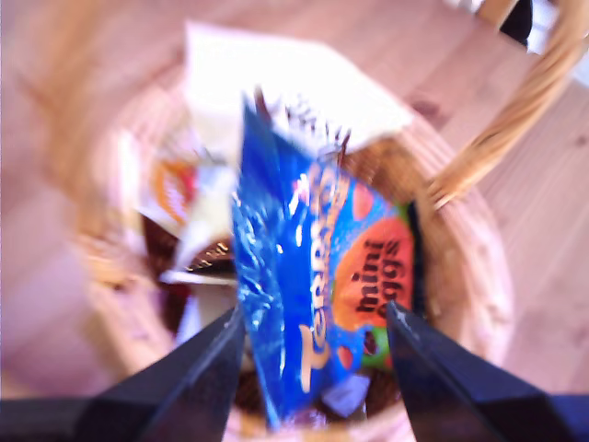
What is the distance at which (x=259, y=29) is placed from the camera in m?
0.471

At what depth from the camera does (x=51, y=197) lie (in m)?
0.352

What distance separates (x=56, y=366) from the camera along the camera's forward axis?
29.3 cm

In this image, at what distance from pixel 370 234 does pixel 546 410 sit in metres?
0.190

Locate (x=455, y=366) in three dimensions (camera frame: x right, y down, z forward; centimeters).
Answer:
(3.3, 3.0, 8.9)

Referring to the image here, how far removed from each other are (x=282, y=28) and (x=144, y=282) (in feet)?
1.216

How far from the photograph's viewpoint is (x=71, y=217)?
1.131ft

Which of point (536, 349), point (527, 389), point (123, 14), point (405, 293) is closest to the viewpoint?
point (527, 389)

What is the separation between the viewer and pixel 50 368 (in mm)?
292

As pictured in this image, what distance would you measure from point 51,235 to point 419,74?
1.294 ft

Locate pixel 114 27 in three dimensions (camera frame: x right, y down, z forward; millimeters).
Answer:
(-201, -214, 451)

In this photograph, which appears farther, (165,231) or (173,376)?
(165,231)

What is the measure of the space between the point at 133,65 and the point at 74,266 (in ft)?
0.722

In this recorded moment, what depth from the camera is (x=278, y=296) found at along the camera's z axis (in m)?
0.181

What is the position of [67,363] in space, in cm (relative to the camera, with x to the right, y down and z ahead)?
(-16.4, 9.7, 29.4)

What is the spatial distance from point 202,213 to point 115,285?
63 mm

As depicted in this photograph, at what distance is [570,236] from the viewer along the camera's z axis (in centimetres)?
38.1

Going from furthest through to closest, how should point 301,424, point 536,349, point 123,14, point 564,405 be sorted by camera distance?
point 123,14, point 536,349, point 301,424, point 564,405

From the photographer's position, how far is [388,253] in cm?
24.4

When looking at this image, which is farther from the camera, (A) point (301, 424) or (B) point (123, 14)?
(B) point (123, 14)

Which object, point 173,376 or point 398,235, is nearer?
point 173,376

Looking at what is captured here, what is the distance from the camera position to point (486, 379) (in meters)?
0.083

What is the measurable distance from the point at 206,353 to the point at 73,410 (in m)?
0.043
